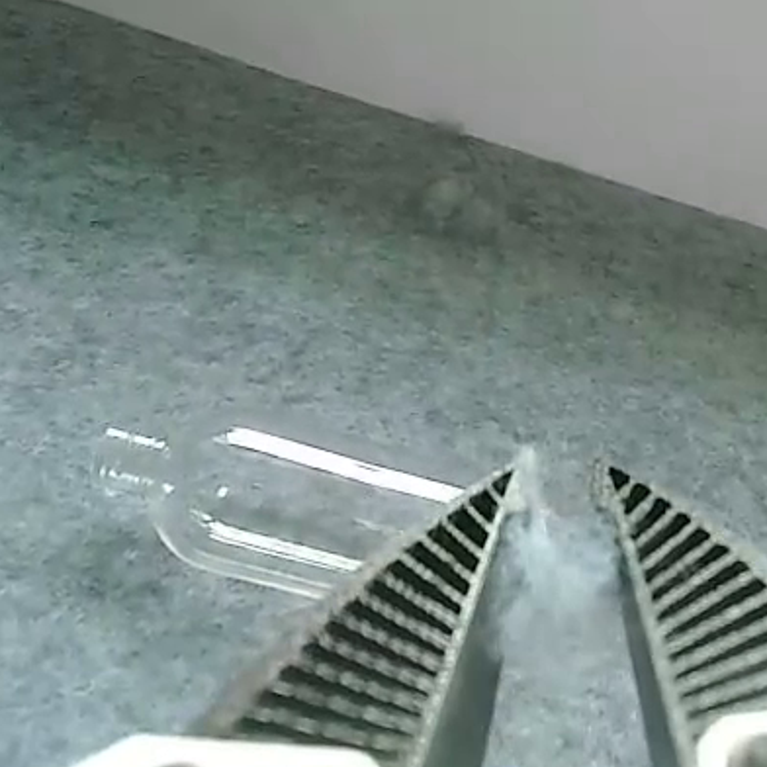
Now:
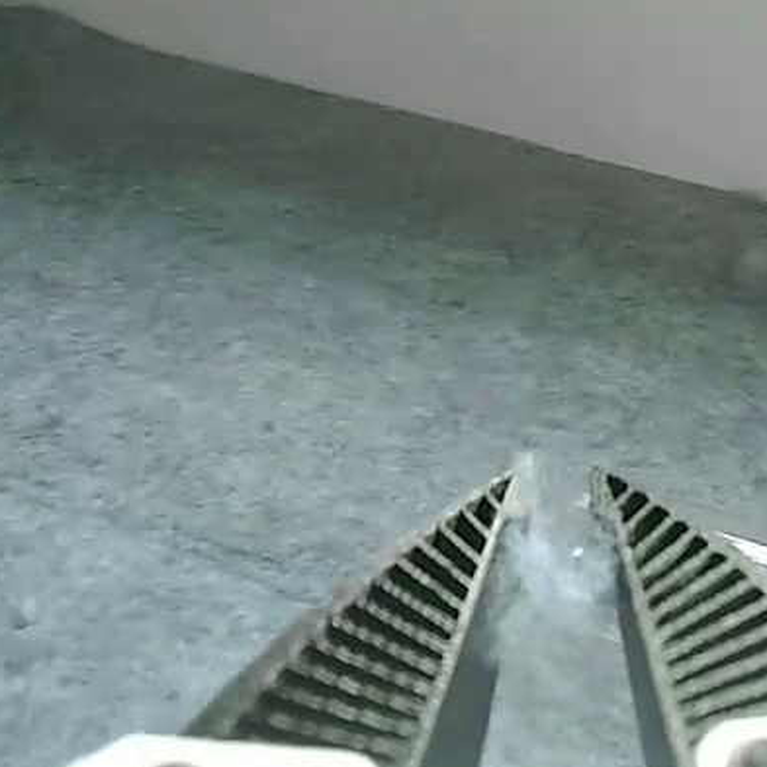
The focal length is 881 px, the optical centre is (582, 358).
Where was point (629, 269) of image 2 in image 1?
[310, 194]
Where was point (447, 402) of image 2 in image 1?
[80, 332]
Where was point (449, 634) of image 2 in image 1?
on the gripper
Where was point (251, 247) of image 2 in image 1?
out of view
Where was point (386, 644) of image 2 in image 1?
on the gripper
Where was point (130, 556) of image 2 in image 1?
out of view
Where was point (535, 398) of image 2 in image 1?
[189, 329]
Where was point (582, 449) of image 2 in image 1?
[240, 383]
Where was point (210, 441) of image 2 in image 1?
out of view
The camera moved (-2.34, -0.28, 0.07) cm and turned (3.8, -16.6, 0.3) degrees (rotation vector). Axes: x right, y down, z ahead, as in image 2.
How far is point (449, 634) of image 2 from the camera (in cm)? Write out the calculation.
Match in image 1: it moves with the camera, so can't triangulate
Estimated depth ≈ 10.0 cm
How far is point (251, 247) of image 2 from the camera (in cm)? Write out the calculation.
Match in image 1: out of view, so can't triangulate
Estimated depth ≈ 36.5 cm
